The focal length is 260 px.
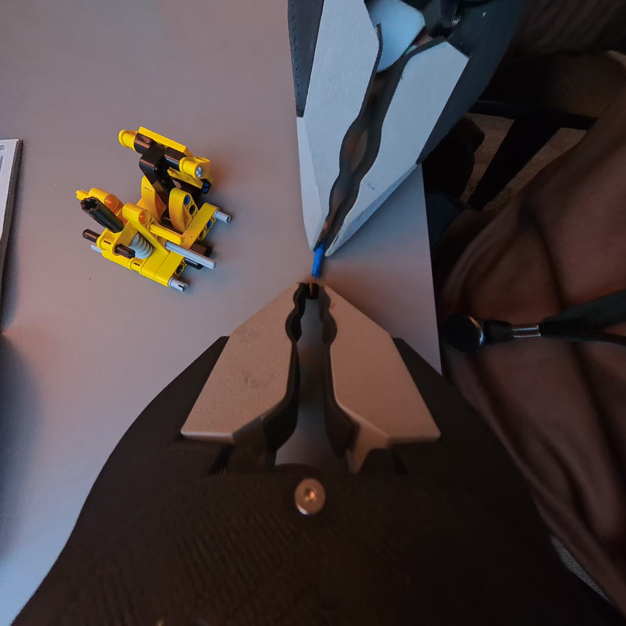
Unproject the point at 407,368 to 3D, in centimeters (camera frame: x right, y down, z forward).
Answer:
(3.0, 1.8, 8.3)

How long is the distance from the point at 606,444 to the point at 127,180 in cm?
32.8

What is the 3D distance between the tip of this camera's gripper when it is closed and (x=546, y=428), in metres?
0.188

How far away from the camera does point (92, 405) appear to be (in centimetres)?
13.1

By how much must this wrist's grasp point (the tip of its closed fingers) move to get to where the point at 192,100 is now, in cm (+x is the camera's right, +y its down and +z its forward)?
(-8.2, -13.1, 2.8)

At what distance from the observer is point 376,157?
0.124 metres

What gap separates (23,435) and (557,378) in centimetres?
30.6

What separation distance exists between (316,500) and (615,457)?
204 mm

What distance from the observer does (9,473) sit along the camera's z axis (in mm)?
121

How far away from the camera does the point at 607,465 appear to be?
0.154 meters

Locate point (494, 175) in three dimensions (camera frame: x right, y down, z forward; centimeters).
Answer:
(28.5, -21.7, 41.3)

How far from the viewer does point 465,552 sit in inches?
1.69

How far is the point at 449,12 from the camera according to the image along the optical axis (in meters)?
0.101

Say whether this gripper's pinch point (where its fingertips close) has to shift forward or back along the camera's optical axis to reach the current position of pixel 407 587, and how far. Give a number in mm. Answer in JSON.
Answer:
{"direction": "back", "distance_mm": 112}

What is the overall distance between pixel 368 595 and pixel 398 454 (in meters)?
0.026

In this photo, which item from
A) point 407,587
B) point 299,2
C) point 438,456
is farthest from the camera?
point 299,2

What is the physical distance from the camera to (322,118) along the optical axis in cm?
11.5

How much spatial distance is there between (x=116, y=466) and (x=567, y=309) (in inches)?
8.74

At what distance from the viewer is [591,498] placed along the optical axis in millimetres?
162

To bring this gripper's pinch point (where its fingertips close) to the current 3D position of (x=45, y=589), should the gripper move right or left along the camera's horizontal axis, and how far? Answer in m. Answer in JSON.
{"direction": "left", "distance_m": 0.043}

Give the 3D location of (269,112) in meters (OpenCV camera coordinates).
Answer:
(-0.031, -0.140, 0.183)

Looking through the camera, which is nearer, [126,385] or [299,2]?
[299,2]

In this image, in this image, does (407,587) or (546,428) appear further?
(546,428)

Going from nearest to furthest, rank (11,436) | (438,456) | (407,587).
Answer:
(407,587) → (438,456) → (11,436)

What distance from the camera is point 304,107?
113 millimetres

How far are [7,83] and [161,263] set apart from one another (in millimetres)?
170

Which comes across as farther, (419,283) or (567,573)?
(419,283)
